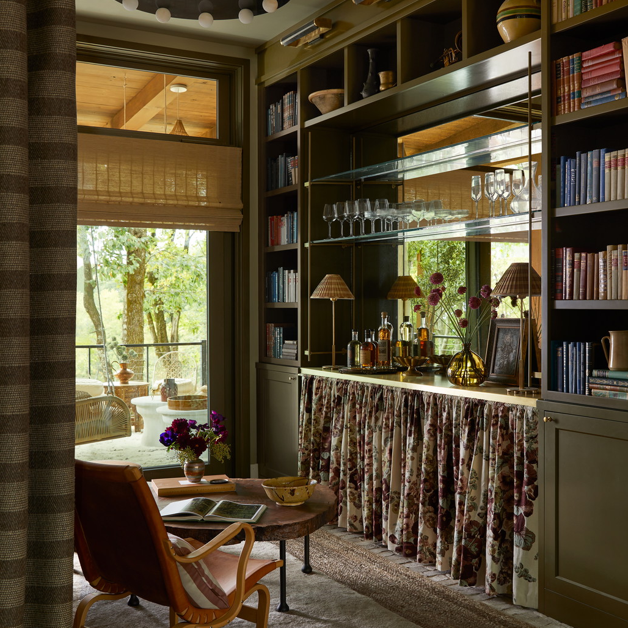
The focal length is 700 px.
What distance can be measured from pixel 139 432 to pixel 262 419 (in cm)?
88

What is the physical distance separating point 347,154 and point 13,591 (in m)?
4.30

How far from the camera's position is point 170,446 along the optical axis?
3.23 m

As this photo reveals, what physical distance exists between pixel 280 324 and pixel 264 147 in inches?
51.4

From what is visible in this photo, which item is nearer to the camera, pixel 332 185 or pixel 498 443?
pixel 498 443

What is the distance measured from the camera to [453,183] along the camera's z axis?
3908 millimetres

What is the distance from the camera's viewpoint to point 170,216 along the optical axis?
4905 mm

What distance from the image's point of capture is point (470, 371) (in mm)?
3425

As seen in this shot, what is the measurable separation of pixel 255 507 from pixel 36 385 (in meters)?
2.18

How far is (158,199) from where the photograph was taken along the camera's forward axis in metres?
4.88

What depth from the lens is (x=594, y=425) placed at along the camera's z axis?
268 cm

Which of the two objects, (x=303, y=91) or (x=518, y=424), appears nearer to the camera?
(x=518, y=424)

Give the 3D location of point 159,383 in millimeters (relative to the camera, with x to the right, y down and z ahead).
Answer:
(-1103, 500, 4989)

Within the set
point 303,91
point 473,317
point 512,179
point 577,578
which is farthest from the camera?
point 303,91

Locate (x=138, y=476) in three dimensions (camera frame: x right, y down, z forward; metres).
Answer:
(-0.53, 0.49, 2.12)

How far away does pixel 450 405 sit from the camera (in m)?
3.37

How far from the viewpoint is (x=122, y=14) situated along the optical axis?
449cm

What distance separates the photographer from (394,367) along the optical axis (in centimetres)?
426

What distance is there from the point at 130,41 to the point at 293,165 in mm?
1381

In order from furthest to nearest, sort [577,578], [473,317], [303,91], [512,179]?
1. [303,91]
2. [473,317]
3. [512,179]
4. [577,578]

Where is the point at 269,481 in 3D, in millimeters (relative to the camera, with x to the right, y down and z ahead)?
(-193, 732, 3039)

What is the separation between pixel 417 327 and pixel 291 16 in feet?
7.11

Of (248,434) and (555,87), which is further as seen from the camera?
(248,434)
